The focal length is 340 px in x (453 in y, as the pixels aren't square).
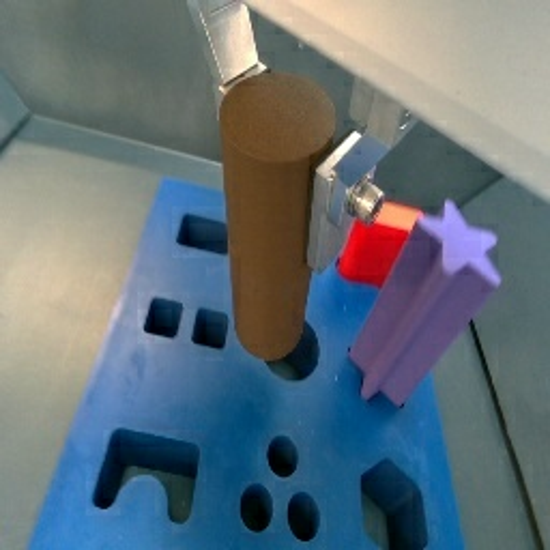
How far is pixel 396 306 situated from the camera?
7.63 inches

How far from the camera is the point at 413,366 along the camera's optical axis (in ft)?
0.67

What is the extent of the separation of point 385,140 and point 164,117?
0.34m

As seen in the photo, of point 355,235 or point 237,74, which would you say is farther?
point 355,235

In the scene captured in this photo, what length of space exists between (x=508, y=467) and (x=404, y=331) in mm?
180

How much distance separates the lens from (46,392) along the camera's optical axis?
0.24m

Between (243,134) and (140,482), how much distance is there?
149 millimetres

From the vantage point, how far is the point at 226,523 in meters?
0.18

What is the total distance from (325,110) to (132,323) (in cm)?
16.8

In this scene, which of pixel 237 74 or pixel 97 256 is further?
pixel 97 256

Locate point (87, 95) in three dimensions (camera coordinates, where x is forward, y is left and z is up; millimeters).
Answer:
(380, 208, 154)

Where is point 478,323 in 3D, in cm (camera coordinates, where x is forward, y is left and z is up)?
(33.9, -21.3, -3.7)

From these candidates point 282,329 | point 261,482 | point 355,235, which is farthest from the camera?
point 355,235

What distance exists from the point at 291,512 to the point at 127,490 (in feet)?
0.31

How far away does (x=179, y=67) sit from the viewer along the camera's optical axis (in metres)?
0.36

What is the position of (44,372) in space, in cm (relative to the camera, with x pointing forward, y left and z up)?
(24.7, 16.7, -5.5)

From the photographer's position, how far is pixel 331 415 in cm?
21.7

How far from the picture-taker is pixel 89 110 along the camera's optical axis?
15.22 inches

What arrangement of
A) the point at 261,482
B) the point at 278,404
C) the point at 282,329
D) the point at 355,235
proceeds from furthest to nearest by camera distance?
the point at 355,235 > the point at 278,404 > the point at 261,482 > the point at 282,329

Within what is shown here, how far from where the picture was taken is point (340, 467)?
0.20 metres

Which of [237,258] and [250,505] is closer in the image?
[237,258]

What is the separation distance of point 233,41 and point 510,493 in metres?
0.32

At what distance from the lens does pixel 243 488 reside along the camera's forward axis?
0.610ft
